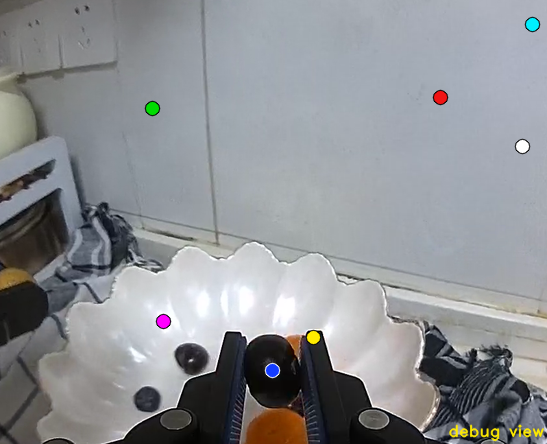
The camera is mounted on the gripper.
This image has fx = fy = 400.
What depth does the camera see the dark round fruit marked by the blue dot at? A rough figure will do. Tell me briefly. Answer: Depth: 11cm.
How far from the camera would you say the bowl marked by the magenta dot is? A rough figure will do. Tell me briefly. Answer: Around 35cm.
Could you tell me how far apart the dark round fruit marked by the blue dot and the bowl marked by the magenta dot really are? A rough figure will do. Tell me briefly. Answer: I get 26cm.
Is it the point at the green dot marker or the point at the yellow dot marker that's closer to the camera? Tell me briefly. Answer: That's the point at the yellow dot marker.
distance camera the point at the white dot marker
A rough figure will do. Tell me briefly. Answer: The camera is 27cm from the point at the white dot marker.
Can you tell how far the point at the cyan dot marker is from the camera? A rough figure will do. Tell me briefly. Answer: Close to 22cm.
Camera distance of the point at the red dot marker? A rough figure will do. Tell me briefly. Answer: The point at the red dot marker sits about 28cm away.
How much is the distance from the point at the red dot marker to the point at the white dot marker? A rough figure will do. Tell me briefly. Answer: ~8cm
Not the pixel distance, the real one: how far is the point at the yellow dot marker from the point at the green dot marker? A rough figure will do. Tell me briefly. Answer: Somewhere around 34cm.
